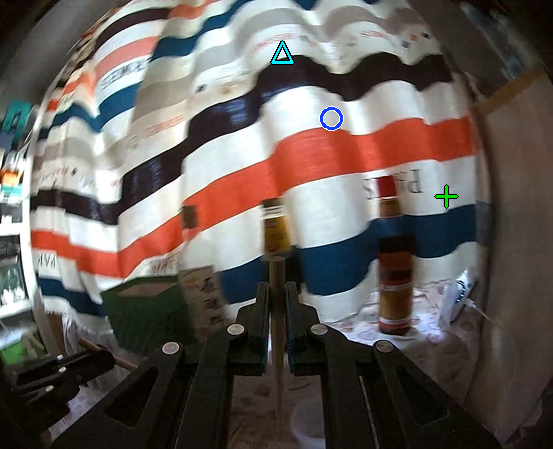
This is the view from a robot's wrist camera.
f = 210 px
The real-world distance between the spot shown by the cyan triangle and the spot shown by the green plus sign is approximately 321mm.
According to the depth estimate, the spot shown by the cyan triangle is 224mm from the camera.
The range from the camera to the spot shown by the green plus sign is 237mm.
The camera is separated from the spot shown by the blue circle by 244mm.
